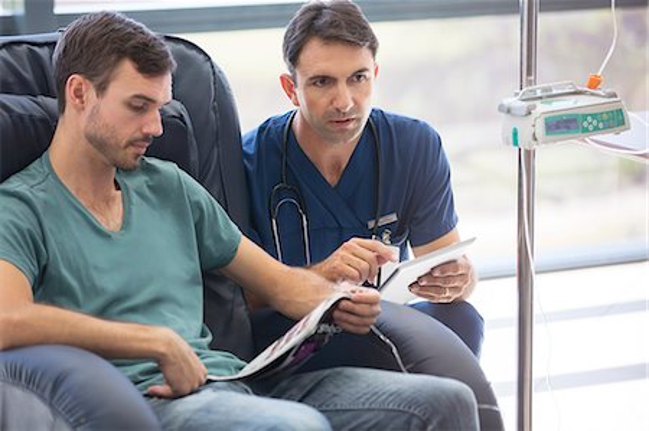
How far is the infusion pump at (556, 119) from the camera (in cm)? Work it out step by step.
Endpoints: (502, 128), (625, 106)
True size ≈ 22.0 cm
Apparent size = √((625 − 502)² + (128 − 106)²) = 125 px
Focal length ≈ 1730 px
Distance = focal length × true size / apparent size = 1730 × 22.0 / 125 = 304.5 cm
